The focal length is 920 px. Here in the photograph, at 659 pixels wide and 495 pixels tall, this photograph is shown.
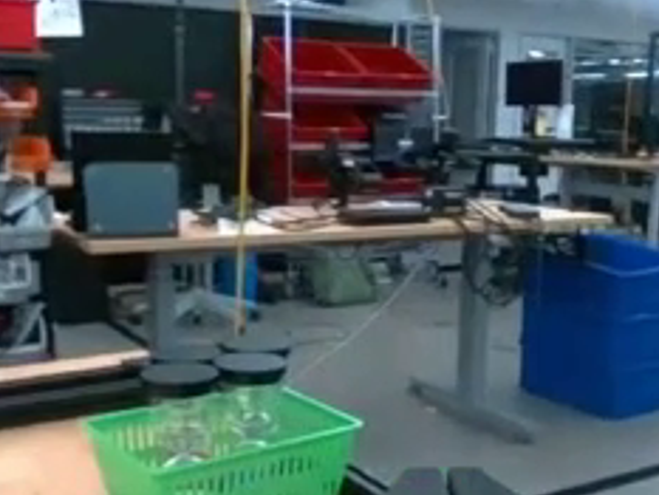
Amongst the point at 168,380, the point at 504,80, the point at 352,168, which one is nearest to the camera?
the point at 168,380

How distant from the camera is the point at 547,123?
5.53m

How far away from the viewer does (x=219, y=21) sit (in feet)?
16.23

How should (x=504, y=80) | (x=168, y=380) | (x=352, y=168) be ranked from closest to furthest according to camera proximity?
(x=168, y=380)
(x=352, y=168)
(x=504, y=80)

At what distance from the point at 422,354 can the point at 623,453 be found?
129.7cm

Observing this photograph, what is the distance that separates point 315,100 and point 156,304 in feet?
7.99

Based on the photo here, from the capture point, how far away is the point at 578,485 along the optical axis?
2.68 metres

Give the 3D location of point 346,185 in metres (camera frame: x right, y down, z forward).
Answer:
(0.059, -0.204, 3.163)

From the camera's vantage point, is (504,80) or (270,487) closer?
(270,487)

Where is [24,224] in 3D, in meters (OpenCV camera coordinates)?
(-0.740, -0.050, 2.256)

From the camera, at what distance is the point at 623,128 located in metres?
5.85

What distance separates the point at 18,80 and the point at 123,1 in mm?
3031

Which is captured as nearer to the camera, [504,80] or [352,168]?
[352,168]

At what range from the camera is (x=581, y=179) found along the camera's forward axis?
5974 mm

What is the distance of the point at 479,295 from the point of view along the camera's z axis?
3.16 meters

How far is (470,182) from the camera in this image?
3.68 metres

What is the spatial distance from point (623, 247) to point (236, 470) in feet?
10.07

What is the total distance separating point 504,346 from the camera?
403.3 centimetres

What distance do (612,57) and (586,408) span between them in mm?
3320

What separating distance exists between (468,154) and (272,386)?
3165 millimetres

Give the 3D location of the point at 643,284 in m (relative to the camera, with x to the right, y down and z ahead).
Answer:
(1.104, 0.133, 3.200)

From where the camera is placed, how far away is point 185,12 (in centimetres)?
484.5
